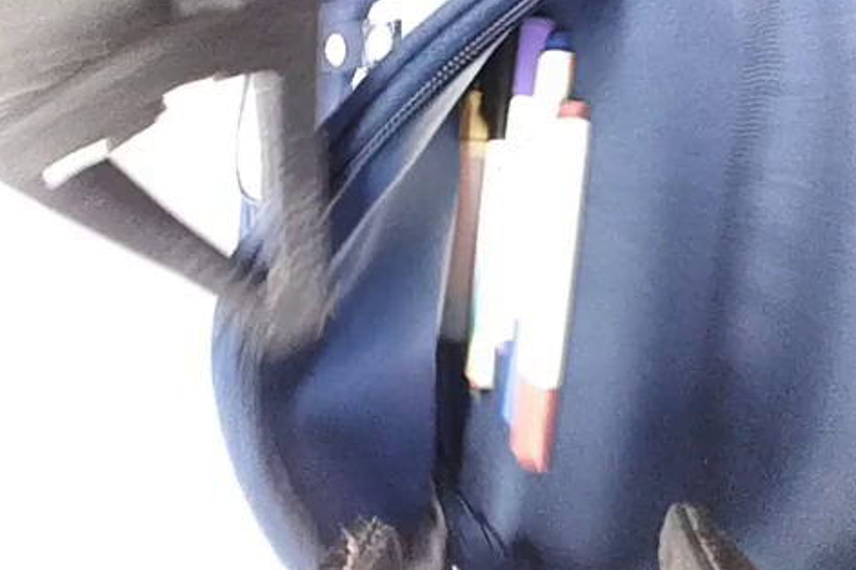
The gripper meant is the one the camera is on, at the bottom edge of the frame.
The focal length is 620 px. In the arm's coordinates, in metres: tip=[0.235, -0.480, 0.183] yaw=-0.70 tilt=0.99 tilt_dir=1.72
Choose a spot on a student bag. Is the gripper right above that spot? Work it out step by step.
Student bag: pixel (824, 229)
Spot straight below the gripper: (769, 451)
Gap right in the picture ≈ 0.016 m
Gap up in the picture ≈ 0.057 m
Picture right, in the arm's axes = (cos(yaw), sin(yaw)) = (cos(-0.70), sin(-0.70)) = (0.765, -0.644)
Picture up, in the arm's axes = (-sin(yaw), cos(yaw)) = (0.644, 0.765)
Move = gap right × picture right + gap up × picture up = 0.016 × (0.765, -0.644) + 0.057 × (0.644, 0.765) = (0.049, 0.033) m
Target = tip + move = (0.235, -0.480) + (0.049, 0.033) = (0.284, -0.447) m
Length of the move = √(0.049² + 0.033²) = 0.059 m
Lined up (within 0.02 m)? 0.059 ≥ 0.02, so no
